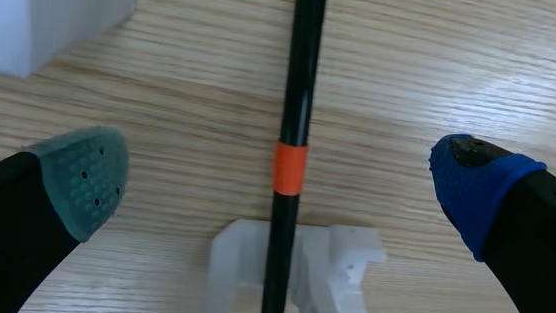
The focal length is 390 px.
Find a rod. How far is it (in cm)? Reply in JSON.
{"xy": [299, 94], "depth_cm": 15.0}
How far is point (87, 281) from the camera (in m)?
0.201
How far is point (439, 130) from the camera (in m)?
0.189
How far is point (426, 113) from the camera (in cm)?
18.4
